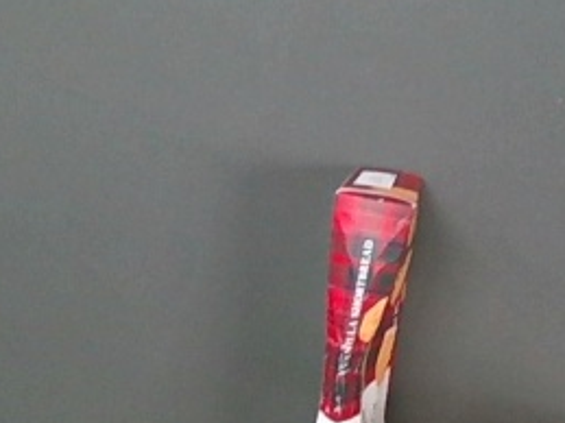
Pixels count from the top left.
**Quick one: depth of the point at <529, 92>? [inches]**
19.9 in.

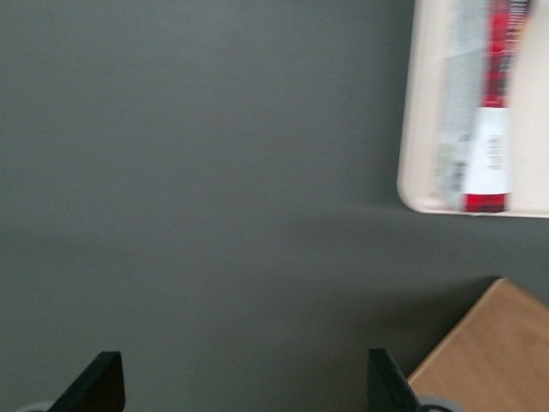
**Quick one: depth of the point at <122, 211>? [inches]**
19.3 in.

